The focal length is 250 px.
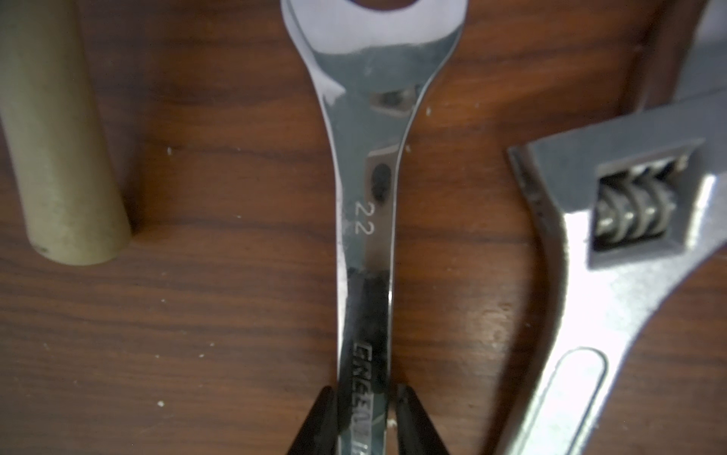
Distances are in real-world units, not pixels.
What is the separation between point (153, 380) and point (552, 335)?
0.487ft

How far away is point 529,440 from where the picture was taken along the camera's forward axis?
0.269 feet

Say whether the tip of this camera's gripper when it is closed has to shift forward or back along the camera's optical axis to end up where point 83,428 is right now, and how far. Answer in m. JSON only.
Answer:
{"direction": "forward", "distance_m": 0.023}

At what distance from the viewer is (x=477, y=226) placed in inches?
2.96

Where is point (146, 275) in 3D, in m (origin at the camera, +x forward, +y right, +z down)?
(0.092, -0.079, 0.012)

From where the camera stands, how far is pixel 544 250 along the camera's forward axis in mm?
73

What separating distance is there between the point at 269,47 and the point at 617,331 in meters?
0.120

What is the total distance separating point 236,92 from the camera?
7.3cm

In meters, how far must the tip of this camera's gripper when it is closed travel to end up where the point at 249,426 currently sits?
0.054

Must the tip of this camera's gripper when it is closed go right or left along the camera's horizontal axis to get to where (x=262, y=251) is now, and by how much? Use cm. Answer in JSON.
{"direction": "left", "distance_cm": 3.4}

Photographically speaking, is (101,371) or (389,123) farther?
(101,371)

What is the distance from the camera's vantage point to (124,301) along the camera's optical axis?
0.096m

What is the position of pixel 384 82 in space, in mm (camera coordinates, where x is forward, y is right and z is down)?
(67, 6, -39)

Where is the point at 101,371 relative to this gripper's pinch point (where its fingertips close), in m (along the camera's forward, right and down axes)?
(0.012, -0.111, 0.001)

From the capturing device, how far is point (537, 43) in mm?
62

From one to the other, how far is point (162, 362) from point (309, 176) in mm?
94

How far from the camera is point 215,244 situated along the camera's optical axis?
0.086 m

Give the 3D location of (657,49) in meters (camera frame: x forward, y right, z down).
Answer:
(0.058, 0.067, -0.041)

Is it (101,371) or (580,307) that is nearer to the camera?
(580,307)

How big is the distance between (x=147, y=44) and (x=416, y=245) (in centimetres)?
9.4

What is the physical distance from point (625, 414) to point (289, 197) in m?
0.132

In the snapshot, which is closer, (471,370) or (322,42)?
(322,42)

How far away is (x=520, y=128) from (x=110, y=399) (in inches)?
7.25

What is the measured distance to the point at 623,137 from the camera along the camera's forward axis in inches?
2.29

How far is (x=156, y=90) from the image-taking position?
0.245ft
